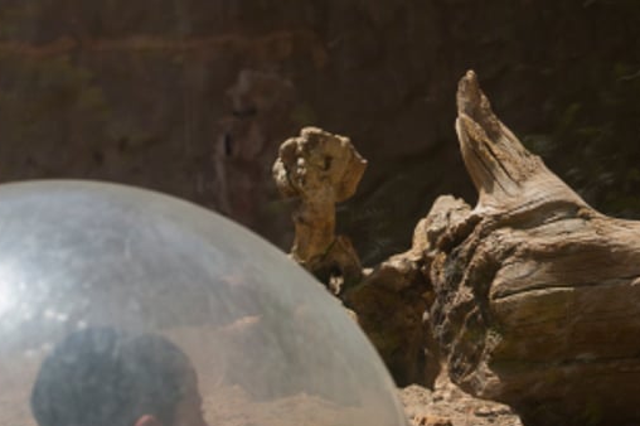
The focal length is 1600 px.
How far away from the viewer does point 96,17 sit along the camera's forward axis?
9020 millimetres

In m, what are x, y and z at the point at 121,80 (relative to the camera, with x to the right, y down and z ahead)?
(-1.11, -0.75, 9.02)

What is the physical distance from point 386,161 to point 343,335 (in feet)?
18.4

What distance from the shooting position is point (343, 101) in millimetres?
9109

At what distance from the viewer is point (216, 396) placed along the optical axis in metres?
3.15

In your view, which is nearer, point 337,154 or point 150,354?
point 150,354

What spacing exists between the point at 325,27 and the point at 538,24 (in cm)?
124

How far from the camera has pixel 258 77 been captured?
9.06 m

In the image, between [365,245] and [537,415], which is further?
[365,245]

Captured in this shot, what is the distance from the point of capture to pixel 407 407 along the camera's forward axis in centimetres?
616

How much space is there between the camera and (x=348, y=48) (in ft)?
30.0

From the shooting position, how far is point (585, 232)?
18.9 feet

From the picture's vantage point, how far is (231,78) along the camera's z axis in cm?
905

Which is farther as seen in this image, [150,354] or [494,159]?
[494,159]

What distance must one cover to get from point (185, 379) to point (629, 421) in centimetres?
318

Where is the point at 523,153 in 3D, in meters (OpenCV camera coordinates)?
(0.77, -0.23, 6.02)

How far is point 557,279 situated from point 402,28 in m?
3.67

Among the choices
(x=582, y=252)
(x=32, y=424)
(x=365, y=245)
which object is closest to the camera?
(x=32, y=424)

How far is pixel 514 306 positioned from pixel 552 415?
467 mm

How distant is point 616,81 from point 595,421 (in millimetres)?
3667

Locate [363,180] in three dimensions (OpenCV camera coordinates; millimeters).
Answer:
(245, -180, 8961)

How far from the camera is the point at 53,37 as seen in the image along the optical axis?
9.01m

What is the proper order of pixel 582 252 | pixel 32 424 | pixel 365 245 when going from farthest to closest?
pixel 365 245 > pixel 582 252 > pixel 32 424
